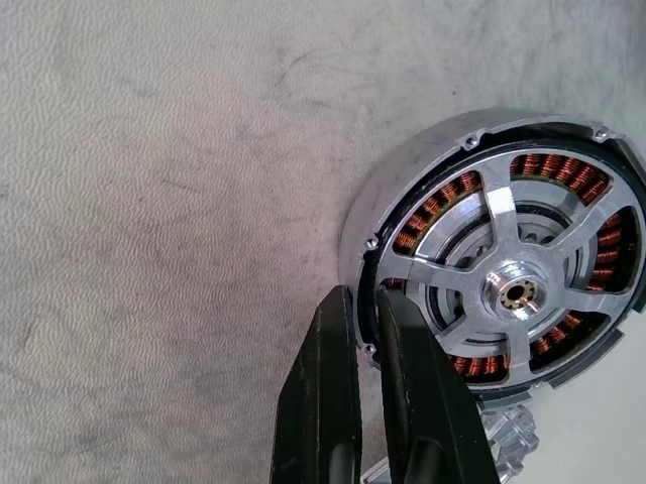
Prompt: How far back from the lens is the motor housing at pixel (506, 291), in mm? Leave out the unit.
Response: 102

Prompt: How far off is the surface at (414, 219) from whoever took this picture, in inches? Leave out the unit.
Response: 3.9

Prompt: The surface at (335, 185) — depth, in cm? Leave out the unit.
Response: 11.7

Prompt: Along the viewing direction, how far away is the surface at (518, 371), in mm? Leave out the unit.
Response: 117

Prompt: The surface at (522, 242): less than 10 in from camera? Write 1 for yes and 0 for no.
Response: 1

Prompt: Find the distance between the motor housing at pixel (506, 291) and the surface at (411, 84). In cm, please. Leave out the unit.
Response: 6.8

